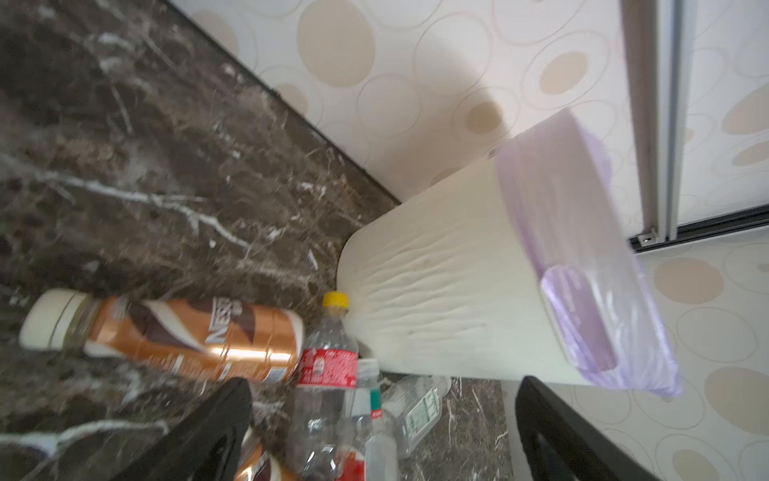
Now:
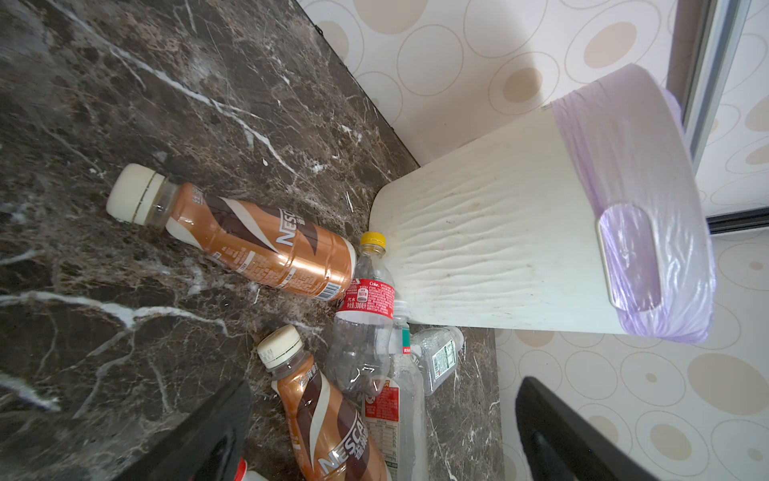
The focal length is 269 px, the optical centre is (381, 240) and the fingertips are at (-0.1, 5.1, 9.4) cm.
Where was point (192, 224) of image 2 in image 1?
[112, 340]
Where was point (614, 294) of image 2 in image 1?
[571, 354]
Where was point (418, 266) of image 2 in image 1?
[382, 323]
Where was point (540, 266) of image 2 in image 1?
[494, 326]
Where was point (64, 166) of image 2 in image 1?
out of view
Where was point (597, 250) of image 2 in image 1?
[543, 311]
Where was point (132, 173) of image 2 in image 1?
[44, 305]
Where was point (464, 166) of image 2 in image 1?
[416, 219]
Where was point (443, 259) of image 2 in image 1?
[404, 316]
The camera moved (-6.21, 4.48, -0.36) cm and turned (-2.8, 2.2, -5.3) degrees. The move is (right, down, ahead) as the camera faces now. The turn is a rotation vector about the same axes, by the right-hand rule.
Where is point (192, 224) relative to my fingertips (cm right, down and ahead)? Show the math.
In image 1: (112, 340)
Lens distortion: small
Without the rotation = (112, 340) rotated by (2.8, -2.2, 5.3) degrees = (87, 303)
Shift in x = 87 - 192 = -105 px
Pixels from centre = 87 - 381 = -294 px
Depth = (focal length × move right - pixels from centre × move ahead) / shift = (269 × (-6.21) - (-294) × (-0.36)) / (-105) = (-1670.49 - 105.84) / (-105) = -1776.33 / (-105) = 16.9 cm
Right of the camera = (x - centre x) × depth / focal length = (192 - 381) × 16.9 / 269 = -11.9 cm
Down from the camera = (y - centre y) × depth / focal length = (224 - 240) × 16.9 / 269 = -1.0 cm
From the fingertips = (right, down, depth) - fingertips = (-11.9, -1.0, 16.9) - (-0.1, 5.1, 9.4) = (-11.8, -6.1, 7.5) cm
Between the fingers? no
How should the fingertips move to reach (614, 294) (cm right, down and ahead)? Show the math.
In image 1: (571, 354)
Lens distortion: small
Without the rotation = (571, 354) rotated by (2.8, -2.2, 5.3) degrees = (542, 352)
Shift in x = 542 - 614 = -72 px
Pixels from centre = 542 - 381 = 161 px
Depth = (focal length × move right - pixels from centre × move ahead) / shift = (269 × (-6.21) - 161 × (-0.36)) / (-72) = (-1670.49 - (-57.96)) / (-72) = -1612.53 / (-72) = 22.4 cm
Right of the camera ≈ 19.4 cm
Down from the camera ≈ 4.2 cm
From the fingertips = (right, down, depth) - fingertips = (19.4, 4.2, 22.4) - (-0.1, 5.1, 9.4) = (19.5, -0.9, 13.0) cm
Between the fingers? no
